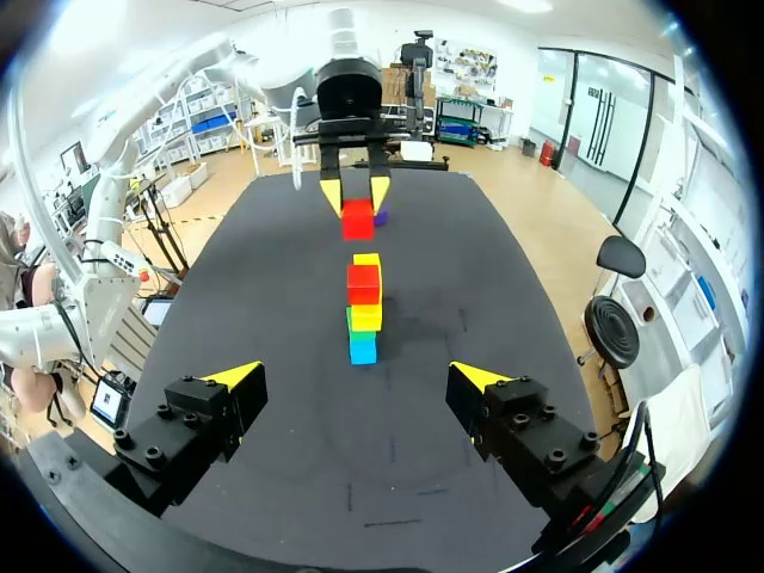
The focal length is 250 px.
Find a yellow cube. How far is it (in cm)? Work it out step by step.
Location: (364, 315)
Edges: (351, 317), (381, 317)
Size in pixels = 381 - 351 = 30 px
Actual size ≈ 3.0 cm
Depth = focal length * actual size / size in pixels = 250 * 3.0 / 30 = 25.0 cm
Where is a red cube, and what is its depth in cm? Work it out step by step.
Location: (356, 209)
Edges: (342, 220), (373, 220)
Size in pixels = 373 - 342 = 31 px
Actual size ≈ 3.0 cm
Depth = focal length * actual size / size in pixels = 250 * 3.0 / 31 = 24.2 cm
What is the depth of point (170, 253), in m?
1.610
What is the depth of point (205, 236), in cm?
180.0
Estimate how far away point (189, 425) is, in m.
0.049
